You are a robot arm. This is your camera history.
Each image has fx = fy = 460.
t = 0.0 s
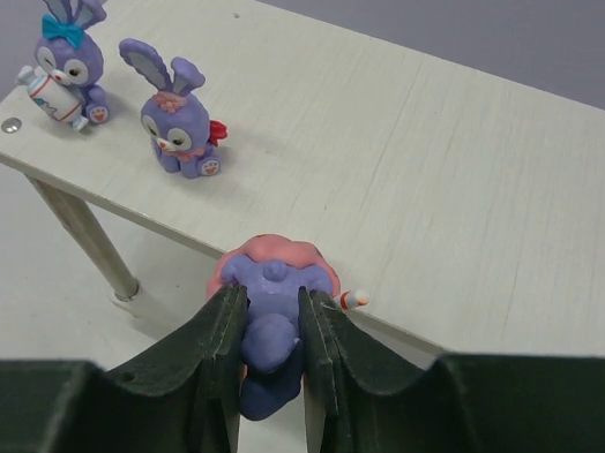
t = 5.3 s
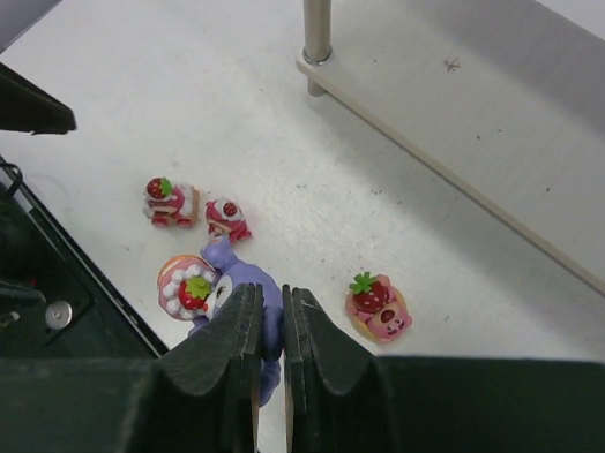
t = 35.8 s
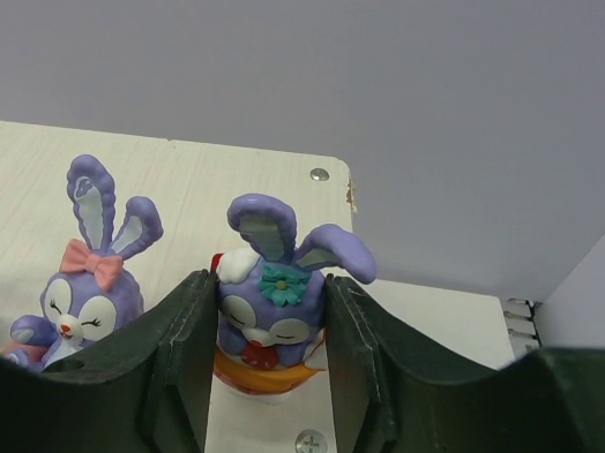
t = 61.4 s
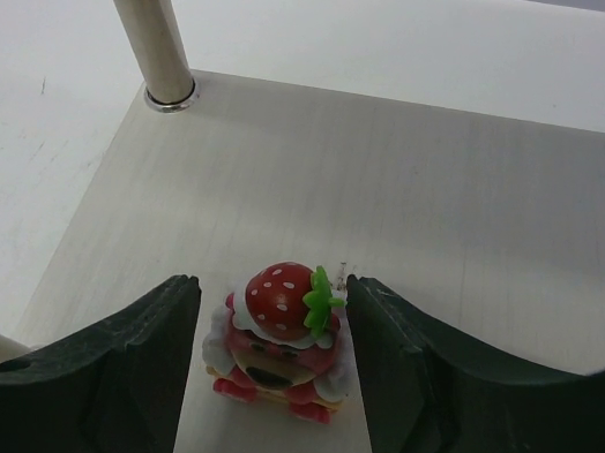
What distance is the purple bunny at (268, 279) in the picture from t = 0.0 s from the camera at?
0.148 metres.
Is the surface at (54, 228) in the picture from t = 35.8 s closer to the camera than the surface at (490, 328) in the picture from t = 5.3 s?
Yes.
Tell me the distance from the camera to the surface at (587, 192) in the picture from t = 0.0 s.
0.275 metres.
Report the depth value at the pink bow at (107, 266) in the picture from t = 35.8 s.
0.149 metres.
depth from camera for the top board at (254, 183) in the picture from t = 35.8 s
0.269 metres.
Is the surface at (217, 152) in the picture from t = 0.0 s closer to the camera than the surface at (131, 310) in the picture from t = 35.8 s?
No.
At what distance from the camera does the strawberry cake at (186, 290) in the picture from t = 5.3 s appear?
0.179 metres.
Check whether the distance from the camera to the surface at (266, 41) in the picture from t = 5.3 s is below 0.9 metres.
Yes.
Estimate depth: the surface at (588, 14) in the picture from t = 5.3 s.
0.512 metres.
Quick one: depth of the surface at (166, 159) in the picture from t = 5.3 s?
0.501 metres.
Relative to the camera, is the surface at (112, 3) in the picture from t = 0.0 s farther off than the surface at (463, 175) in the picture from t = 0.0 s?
Yes.
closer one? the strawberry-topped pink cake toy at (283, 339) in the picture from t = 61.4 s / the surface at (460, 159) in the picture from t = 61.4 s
The strawberry-topped pink cake toy at (283, 339) in the picture from t = 61.4 s.
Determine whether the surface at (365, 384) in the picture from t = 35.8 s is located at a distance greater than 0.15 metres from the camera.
No.
